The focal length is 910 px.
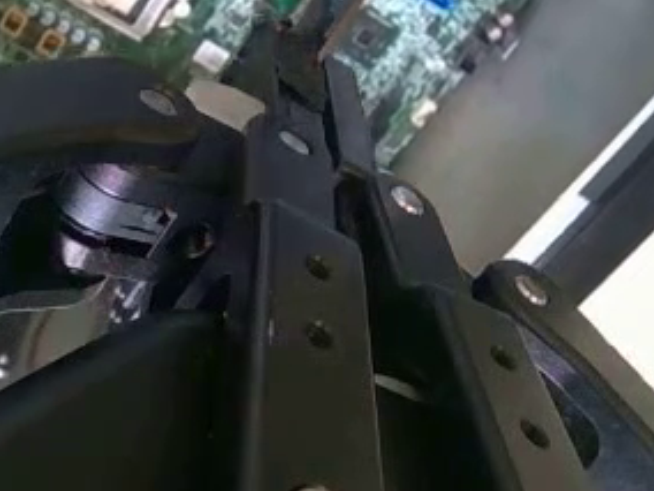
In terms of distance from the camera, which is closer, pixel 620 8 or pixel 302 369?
pixel 302 369

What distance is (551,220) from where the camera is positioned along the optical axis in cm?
27.2

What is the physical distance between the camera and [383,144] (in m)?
0.424

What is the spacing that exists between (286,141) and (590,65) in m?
0.235

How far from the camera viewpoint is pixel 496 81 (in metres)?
0.383

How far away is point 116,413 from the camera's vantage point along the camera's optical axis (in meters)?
0.075

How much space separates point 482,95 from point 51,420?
0.338 m

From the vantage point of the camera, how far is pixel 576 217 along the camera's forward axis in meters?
0.271

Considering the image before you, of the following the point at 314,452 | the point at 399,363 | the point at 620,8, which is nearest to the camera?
the point at 314,452

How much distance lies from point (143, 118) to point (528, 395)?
0.168ft

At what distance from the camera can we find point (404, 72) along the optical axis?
0.404 meters

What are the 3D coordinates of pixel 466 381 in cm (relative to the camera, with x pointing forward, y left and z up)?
(8.8, -1.3, -1.2)

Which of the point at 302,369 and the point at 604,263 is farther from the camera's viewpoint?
the point at 604,263

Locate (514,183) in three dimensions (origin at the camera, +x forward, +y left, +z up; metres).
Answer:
(0.339, -0.068, 0.023)

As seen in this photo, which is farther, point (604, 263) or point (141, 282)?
point (604, 263)

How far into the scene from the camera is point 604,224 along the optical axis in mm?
269

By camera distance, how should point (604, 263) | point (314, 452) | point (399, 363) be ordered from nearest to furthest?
point (314, 452)
point (399, 363)
point (604, 263)

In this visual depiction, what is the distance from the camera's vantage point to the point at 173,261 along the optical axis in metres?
0.111

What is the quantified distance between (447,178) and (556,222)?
11.5 cm

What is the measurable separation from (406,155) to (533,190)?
0.106 meters

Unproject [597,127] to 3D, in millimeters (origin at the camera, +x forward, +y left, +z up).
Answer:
(306, -90, 40)

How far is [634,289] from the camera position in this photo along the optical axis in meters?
0.508
